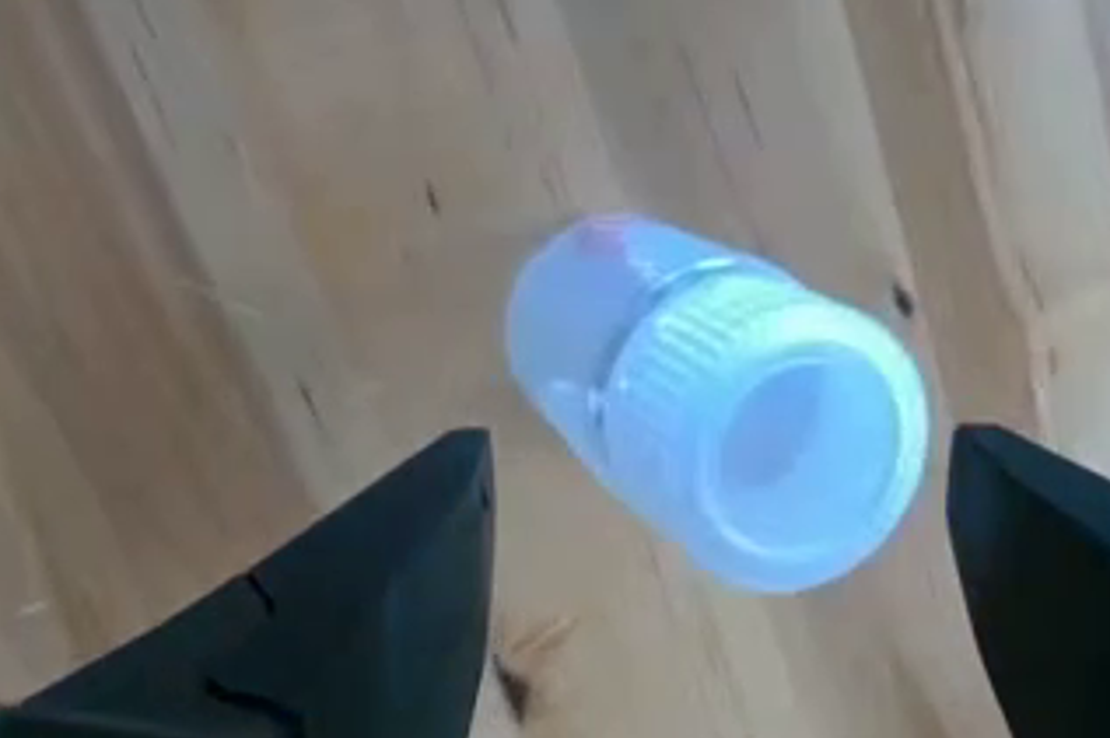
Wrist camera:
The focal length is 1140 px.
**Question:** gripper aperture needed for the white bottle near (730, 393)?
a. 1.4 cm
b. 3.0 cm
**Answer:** b

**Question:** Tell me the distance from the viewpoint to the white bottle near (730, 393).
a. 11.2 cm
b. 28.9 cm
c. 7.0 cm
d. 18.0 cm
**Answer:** a

